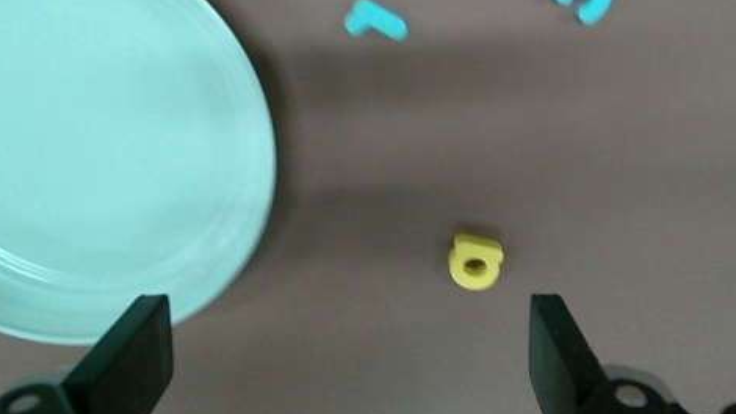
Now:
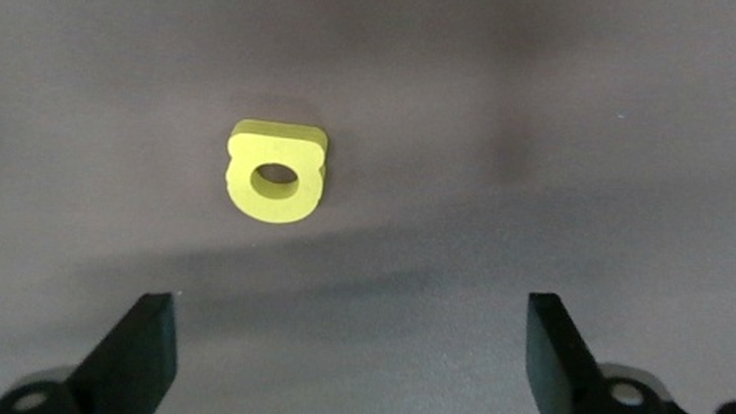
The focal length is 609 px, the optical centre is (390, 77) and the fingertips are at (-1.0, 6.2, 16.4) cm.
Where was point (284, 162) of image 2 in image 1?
[479, 257]
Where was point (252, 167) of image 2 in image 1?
[463, 261]
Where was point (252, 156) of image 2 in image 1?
[462, 254]
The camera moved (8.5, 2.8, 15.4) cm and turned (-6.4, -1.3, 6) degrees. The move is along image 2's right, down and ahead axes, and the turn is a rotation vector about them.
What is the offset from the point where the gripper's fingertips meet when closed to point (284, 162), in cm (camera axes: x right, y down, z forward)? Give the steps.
Same point in image 1: (479, 257)
Lens distortion: small
Corrected for the turn = (479, 257) rotated by (6.4, 1.3, -6) degrees = (505, 175)
Parallax in x = 505 − 284 = 221 px
Pixels from centre = 505 − 390 = 115 px
Depth = (focal length × move right − pixels from centre × move ahead) / parallax = (609 × 8.5 − 115 × 15.4) / 221 = (5176.5 − 1771) / 221 = 3405.5 / 221 = 15.4 cm
Right of the camera = (x − centre x) × depth / focal length = (284 − 390) × 15.4 / 609 = -2.7 cm
Down from the camera = (y − centre y) × depth / focal length = (162 − 77) × 15.4 / 609 = 2.1 cm
Offset = (right, down, depth) − fingertips = (-2.7, 2.1, 15.4) − (-1.0, 6.2, 16.4) = (-1.7, -4.1, -1.0) cm
Between the fingers? no
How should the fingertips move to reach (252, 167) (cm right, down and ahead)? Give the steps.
Same point in image 1: (463, 261)
Lens distortion: small
Corrected for the turn = (463, 261) rotated by (6.4, 1.3, -6) degrees = (490, 180)
Parallax in x = 490 − 252 = 238 px
Pixels from centre = 490 − 390 = 100 px
Depth = (focal length × move right − pixels from centre × move ahead) / parallax = (609 × 8.5 − 100 × 15.4) / 238 = (5176.5 − 1540) / 238 = 3636.5 / 238 = 15.3 cm
Right of the camera = (x − centre x) × depth / focal length = (252 − 390) × 15.3 / 609 = -3.5 cm
Down from the camera = (y − centre y) × depth / focal length = (167 − 77) × 15.3 / 609 = 2.3 cm
Offset = (right, down, depth) − fingertips = (-3.5, 2.3, 15.3) − (-1.0, 6.2, 16.4) = (-2.5, -3.9, -1.1) cm
Between the fingers? no
